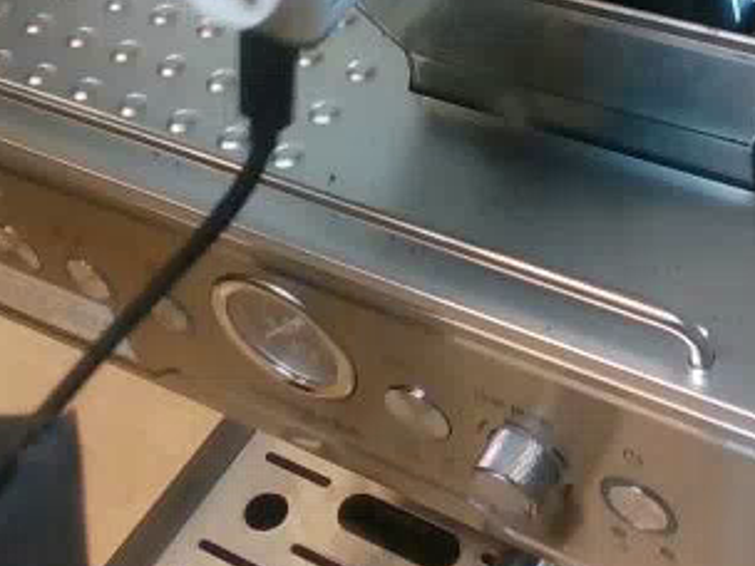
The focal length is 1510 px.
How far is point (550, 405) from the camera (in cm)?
35.0
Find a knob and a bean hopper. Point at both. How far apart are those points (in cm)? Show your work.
Knob: pixel (520, 472), depth ≈ 36.3 cm
Bean hopper: pixel (709, 88), depth ≈ 33.1 cm
Gap in the image plane ≈ 9.9 cm
Depth gap = 36.3 − 33.1 = 3.2 cm
Distance = √(gap in the image plane² + depth gap²) = √(9.9² + 3.2²) = 10.4 cm
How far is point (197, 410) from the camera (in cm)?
75.8
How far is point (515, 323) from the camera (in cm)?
34.0
